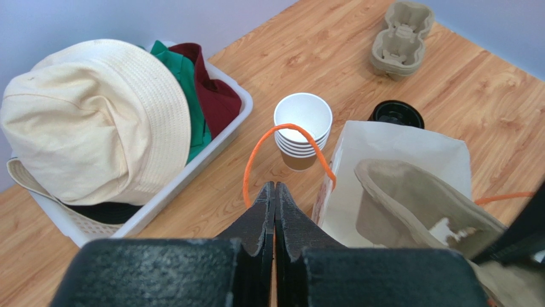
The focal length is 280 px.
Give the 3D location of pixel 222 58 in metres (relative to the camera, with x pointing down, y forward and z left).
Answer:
(-0.238, 0.674, 0.131)

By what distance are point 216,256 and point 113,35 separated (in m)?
0.581

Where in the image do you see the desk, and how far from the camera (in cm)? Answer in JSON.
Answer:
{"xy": [307, 51], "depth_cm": 67.6}

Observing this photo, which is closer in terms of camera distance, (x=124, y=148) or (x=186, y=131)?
(x=124, y=148)

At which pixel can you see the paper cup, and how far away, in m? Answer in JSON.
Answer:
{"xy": [307, 110], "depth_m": 0.431}

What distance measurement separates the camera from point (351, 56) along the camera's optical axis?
0.664 m

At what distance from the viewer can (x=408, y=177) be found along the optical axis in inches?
8.29

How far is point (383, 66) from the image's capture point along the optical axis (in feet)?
1.912

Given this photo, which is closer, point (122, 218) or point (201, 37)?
point (122, 218)

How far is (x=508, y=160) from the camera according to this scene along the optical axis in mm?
532

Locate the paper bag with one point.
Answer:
[398,141]

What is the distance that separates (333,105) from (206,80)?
0.897 feet

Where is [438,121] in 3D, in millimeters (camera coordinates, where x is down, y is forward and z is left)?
(-73, 577, -340)

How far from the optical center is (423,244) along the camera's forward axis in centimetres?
14.1

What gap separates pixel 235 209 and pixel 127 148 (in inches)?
8.36

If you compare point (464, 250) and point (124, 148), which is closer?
point (464, 250)

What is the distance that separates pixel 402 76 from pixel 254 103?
1.100 ft

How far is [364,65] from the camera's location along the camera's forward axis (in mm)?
649

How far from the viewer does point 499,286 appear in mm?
133

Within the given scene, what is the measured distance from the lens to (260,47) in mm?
687
